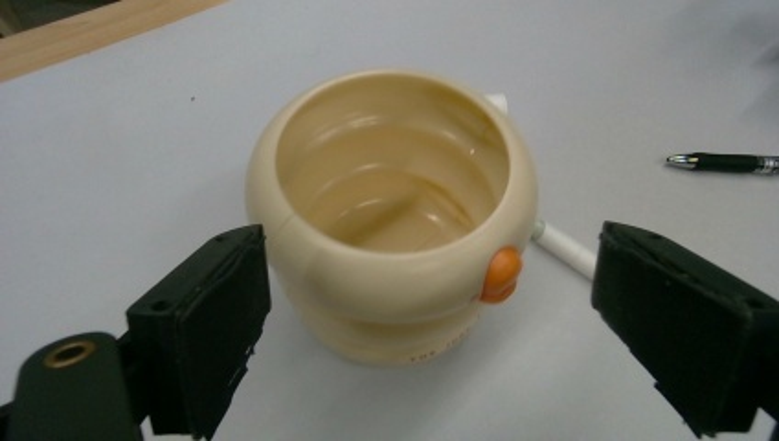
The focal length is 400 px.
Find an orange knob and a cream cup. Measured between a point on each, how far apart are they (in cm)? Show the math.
Orange knob: at (502, 274), depth ≈ 12.0 cm
Cream cup: at (390, 215), depth ≈ 19.7 cm
Difference in the image plane ≈ 3.8 cm
Depth difference = 19.7 − 12.0 = 7.7 cm
Straight-line distance = √(difference in the image plane² + depth difference²) = √(3.8² + 7.7²) = 8.6 cm
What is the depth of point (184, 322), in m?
0.062
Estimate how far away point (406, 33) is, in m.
0.330
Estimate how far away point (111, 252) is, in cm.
22.0
